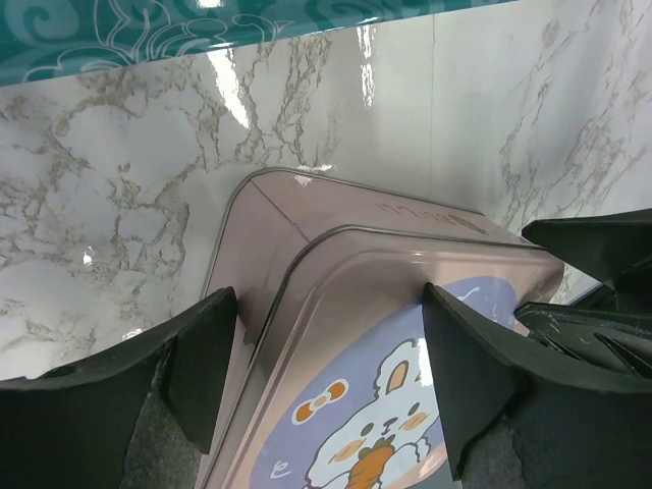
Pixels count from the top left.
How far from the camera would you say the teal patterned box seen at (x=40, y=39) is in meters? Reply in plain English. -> About 0.107 m.
